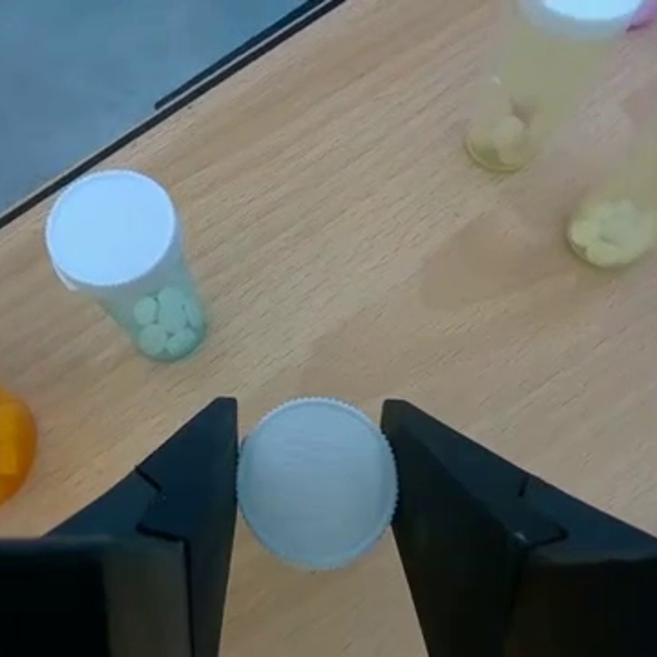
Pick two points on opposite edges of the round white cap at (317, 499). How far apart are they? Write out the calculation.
Real size: about 2.8 cm
Edges: (317, 398), (317, 568)
Size in pixels = 568 - 398 = 170 px
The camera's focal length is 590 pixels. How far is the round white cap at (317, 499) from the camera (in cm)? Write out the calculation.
Distance = focal length * real size / size in pixels = 590 * 2.8 / 170 = 9.7 cm
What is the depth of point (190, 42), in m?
1.362
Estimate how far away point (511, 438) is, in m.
0.162
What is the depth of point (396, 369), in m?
0.169
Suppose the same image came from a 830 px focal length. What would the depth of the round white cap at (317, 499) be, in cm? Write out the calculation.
Distance = focal length * real size / size in pixels = 830 * 2.8 / 170 = 13.7 cm
